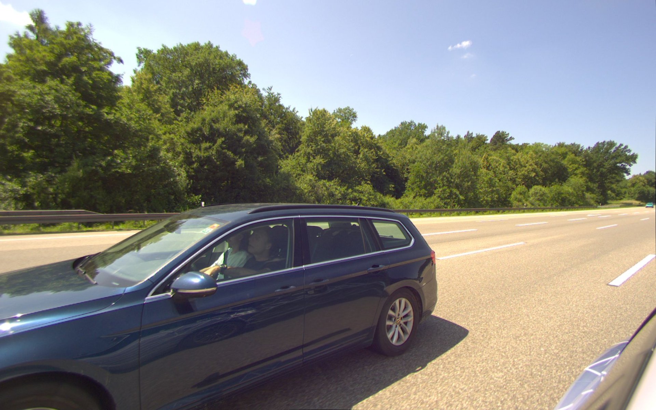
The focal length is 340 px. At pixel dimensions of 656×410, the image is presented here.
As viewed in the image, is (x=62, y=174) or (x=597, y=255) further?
(x=62, y=174)

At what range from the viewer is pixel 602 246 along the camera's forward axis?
1163 centimetres

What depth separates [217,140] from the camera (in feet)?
78.9

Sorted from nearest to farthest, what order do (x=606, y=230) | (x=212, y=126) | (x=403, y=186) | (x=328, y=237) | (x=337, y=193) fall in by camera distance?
(x=328, y=237)
(x=606, y=230)
(x=212, y=126)
(x=337, y=193)
(x=403, y=186)

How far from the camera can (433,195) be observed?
145 feet

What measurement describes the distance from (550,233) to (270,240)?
16.4 meters

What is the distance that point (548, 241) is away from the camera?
1286 centimetres

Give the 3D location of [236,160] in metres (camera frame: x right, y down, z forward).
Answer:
(-6.30, -2.81, 24.62)

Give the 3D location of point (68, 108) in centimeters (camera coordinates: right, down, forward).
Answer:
(-1471, -513, 1959)

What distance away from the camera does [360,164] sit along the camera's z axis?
37.0 metres

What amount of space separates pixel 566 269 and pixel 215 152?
71.1 ft

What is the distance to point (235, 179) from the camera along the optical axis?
2565cm

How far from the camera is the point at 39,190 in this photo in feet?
58.6

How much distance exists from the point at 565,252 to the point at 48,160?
27215mm

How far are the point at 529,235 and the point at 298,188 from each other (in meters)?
18.6

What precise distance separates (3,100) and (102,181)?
6.86 metres

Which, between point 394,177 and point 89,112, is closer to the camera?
point 89,112

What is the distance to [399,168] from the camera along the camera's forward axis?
58.7m

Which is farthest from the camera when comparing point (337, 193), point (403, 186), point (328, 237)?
point (403, 186)

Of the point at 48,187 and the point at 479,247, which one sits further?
the point at 48,187

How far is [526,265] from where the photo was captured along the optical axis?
798cm

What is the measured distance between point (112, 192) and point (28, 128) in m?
5.48

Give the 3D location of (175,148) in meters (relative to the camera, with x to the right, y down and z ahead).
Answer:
(-10.28, -3.53, 23.52)
